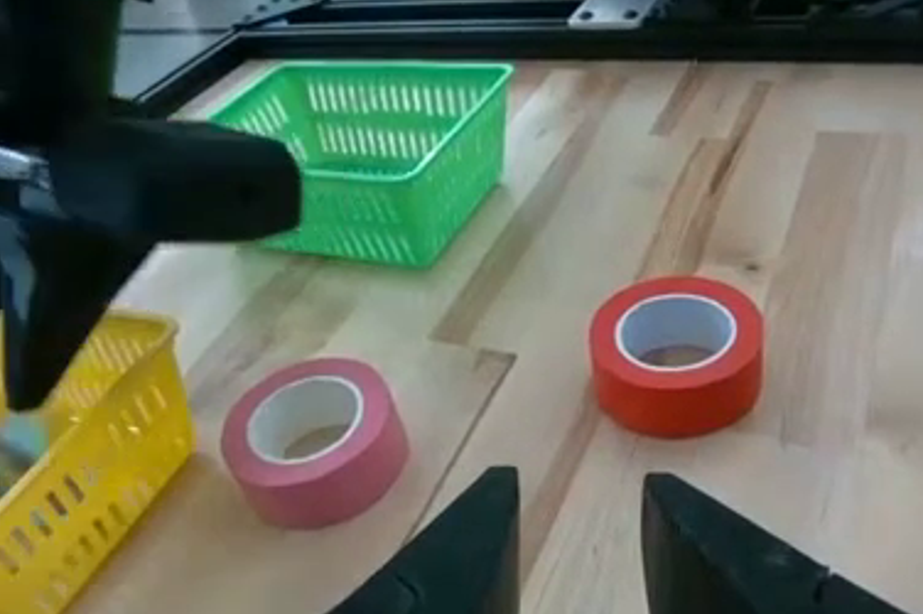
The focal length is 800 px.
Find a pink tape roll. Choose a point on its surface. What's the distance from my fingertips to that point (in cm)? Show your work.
Where the fingertips would meet: pixel (581, 504), depth ≈ 11.0 cm
Pink tape roll: pixel (330, 394), depth ≈ 29.8 cm
Forward = object depth - fingertip depth = 29.8 - 11.0 = 18.8 cm
Right of the fingertips ≈ -7.7 cm
Down from the fingertips ≈ -0.8 cm
Straight-line distance = √(forward² + right² + down²) = √(18.8² + (-7.7)² + (-0.8)²) = 20.3 cm
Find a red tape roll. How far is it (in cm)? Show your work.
Pixel: (673, 313)
Edges: (592, 357), (762, 357)
Size in pixels = 762 - 592 = 170 px
Real size ≈ 5.7 cm
Depth = focal length × real size / size in pixels = 800 × 5.7 / 170 = 26.8 cm
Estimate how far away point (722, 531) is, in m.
0.085
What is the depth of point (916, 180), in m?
0.367
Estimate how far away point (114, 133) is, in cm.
20.0
